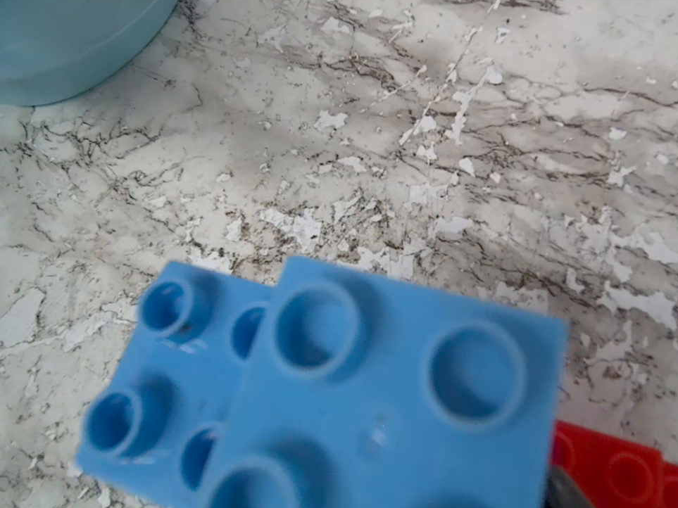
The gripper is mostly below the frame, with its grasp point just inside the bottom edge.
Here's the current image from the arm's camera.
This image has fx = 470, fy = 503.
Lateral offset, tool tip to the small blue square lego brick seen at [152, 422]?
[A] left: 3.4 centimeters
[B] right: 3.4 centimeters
[A] left: 3.4 centimeters
